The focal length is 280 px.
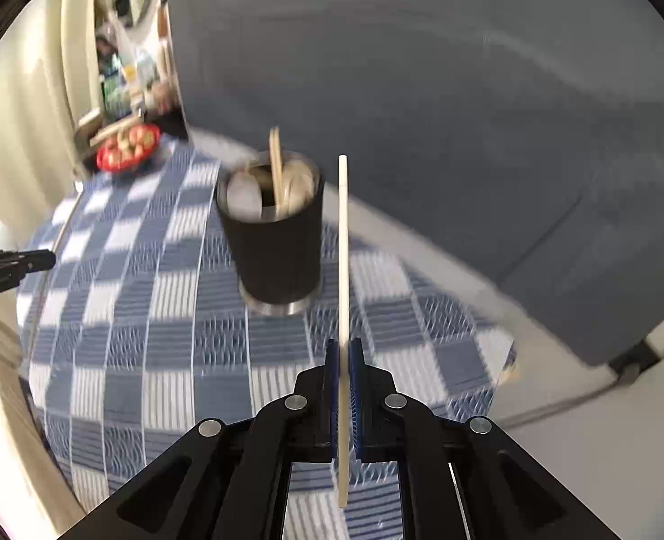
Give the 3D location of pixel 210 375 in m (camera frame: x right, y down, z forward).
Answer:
(-0.143, 0.123, 0.285)

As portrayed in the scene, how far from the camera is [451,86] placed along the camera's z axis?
24.0 centimetres

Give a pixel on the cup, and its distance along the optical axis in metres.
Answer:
(273, 237), 0.242 metres

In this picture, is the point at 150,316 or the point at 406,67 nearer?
the point at 406,67

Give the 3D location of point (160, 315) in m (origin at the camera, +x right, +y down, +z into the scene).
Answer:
(-0.238, 0.060, 0.326)

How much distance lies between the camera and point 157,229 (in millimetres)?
423

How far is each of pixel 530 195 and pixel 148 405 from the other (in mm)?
523

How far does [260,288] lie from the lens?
0.313 m

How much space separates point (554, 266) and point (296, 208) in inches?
12.97

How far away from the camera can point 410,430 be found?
63mm

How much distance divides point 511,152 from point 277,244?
275mm

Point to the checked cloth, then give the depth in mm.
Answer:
(136, 340), 299 mm

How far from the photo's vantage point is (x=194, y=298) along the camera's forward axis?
346mm

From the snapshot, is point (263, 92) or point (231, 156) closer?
point (263, 92)

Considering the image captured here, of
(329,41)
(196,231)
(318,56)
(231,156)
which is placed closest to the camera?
(329,41)

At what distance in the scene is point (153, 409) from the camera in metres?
0.248

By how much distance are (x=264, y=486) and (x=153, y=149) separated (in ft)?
2.336

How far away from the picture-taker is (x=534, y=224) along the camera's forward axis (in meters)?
0.272

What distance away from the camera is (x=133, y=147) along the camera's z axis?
485mm
